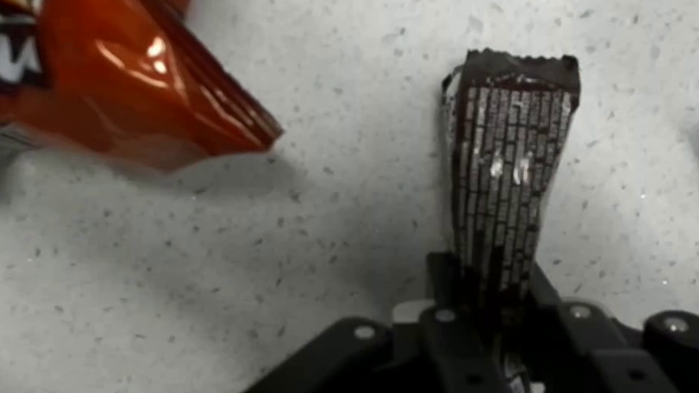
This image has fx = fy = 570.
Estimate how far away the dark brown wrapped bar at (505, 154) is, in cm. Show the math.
Real size ≈ 6.1 cm
Edge pixels: (494, 303), (513, 56)
Size in pixels = √((513 - 494)² + (303 - 56)²) = 248 px
Depth = focal length · real size / size in pixels = 570 · 6.1 / 248 = 14.0 cm
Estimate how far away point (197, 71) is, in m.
0.113
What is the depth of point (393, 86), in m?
0.169
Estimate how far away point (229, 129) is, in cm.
11.6
